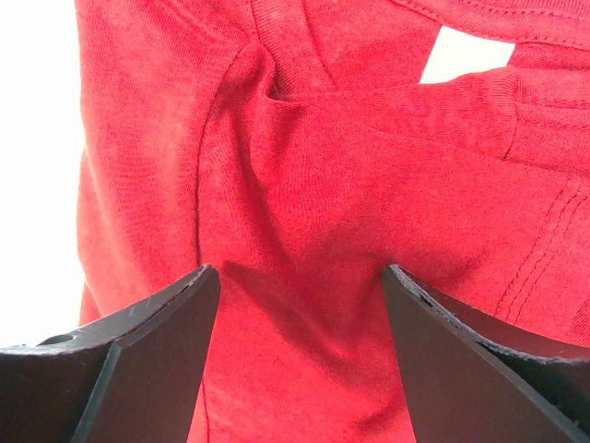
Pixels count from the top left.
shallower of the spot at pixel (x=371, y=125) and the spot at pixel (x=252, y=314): the spot at pixel (x=371, y=125)
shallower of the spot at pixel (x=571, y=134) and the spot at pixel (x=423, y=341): the spot at pixel (x=423, y=341)
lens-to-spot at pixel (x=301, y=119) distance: 5.3 inches
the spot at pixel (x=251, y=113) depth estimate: 5.4 inches
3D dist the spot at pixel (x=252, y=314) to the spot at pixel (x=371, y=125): 3.6 inches
